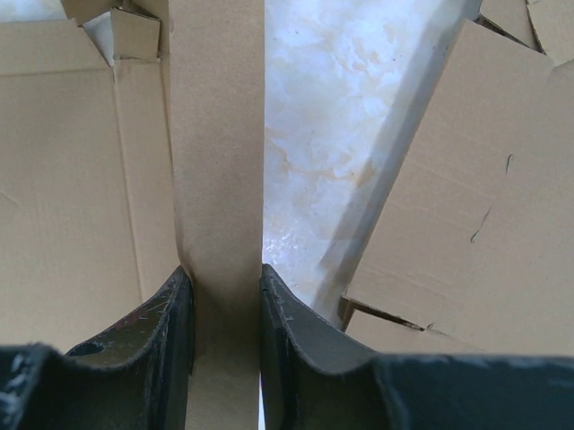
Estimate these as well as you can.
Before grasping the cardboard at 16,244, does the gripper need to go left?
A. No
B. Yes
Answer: B
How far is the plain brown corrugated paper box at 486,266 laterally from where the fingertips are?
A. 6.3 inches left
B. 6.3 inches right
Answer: B
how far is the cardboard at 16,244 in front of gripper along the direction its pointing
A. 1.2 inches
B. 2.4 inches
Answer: B
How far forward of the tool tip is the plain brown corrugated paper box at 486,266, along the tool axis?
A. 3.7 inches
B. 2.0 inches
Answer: B
